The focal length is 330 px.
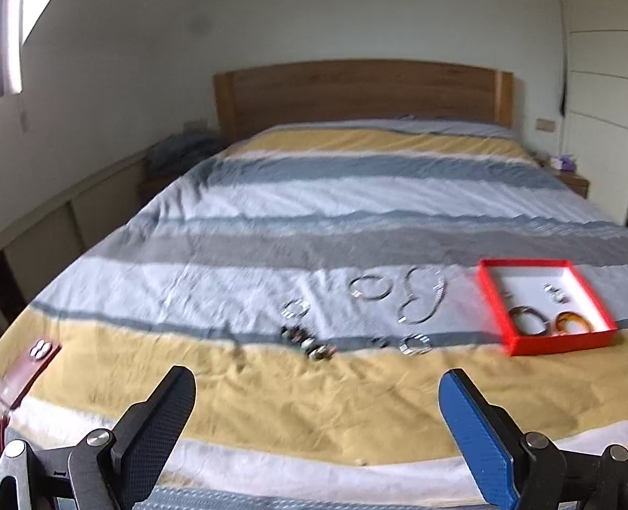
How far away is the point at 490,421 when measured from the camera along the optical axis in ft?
0.233

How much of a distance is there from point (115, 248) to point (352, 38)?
5.779ft

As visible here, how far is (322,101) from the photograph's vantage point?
1.832 meters

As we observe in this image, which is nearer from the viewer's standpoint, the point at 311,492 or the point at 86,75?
the point at 311,492

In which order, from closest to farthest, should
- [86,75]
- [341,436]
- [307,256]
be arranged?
[341,436] → [307,256] → [86,75]

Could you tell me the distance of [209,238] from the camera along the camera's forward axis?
76.8cm

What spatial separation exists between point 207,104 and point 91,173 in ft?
2.969

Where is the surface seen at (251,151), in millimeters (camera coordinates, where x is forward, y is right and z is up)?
(1536, -305, 507)

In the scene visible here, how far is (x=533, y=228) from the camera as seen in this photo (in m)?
0.721

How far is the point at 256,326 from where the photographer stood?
0.483 meters

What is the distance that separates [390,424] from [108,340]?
43.6 centimetres

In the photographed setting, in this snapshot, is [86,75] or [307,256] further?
[86,75]

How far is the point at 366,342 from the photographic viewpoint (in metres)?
0.443

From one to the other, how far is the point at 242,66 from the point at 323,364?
6.492ft

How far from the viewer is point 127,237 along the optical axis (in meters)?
0.785

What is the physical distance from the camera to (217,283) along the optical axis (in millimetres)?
593

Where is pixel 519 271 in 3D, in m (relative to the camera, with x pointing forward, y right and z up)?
(0.541, 0.391, -0.025)

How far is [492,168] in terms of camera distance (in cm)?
123.2

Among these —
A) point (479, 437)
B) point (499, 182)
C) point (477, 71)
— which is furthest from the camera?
point (477, 71)

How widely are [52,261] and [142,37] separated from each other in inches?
58.88

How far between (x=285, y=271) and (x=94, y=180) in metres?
1.396

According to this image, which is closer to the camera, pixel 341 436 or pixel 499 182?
pixel 341 436

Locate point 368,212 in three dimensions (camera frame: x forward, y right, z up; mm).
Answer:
(833, 138, 109)
